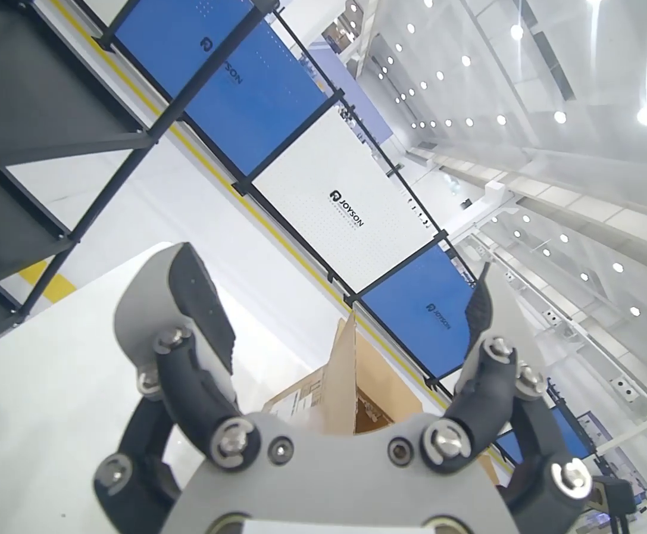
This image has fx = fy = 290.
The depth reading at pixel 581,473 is six centimetres.
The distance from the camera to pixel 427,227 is two hundred sixty-three centimetres.
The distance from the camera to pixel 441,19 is four hundred twenty-one centimetres.
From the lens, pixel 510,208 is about five hundred sixteen centimetres away.
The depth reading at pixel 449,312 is three hundred five centimetres.
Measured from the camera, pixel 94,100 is fifty-one centimetres away.
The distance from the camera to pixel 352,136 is two hundred twenty-seven centimetres.
